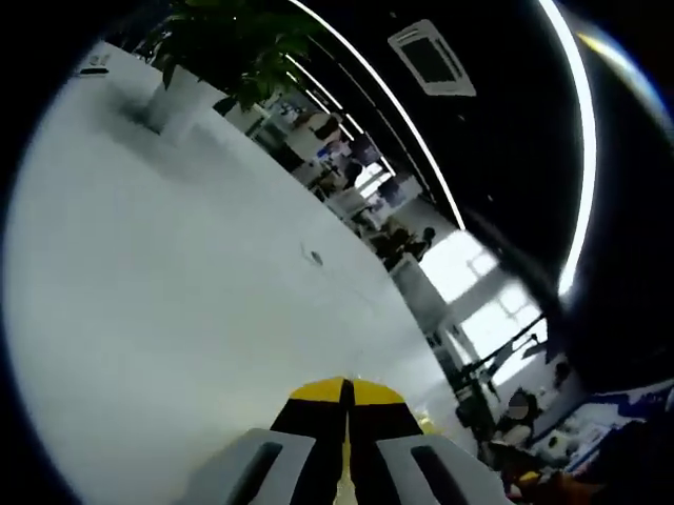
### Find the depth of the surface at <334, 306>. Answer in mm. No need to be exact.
approx. 421 mm

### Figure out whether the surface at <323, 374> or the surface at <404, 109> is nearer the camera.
the surface at <323, 374>

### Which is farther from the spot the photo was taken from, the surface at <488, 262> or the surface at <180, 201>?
the surface at <488, 262>

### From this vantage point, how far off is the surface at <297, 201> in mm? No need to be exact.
approx. 677 mm

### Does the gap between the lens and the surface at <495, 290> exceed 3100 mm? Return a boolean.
true

